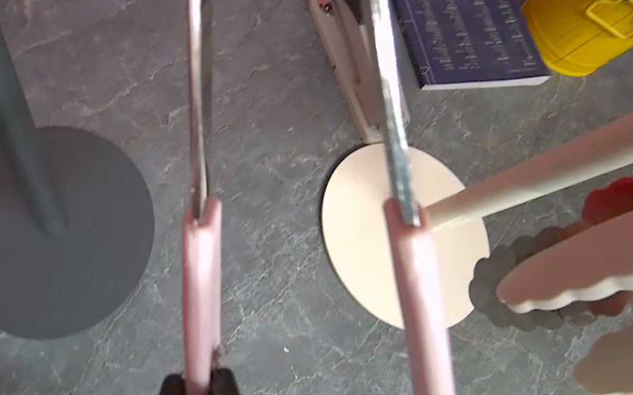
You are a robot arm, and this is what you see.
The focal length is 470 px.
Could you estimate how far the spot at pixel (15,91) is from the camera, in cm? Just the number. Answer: 14.1
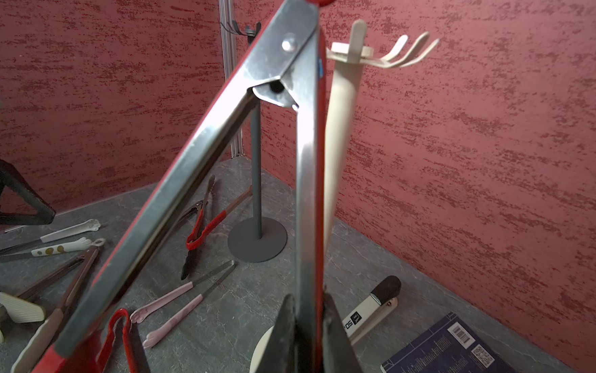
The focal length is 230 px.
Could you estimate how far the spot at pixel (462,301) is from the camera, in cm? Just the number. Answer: 45.9
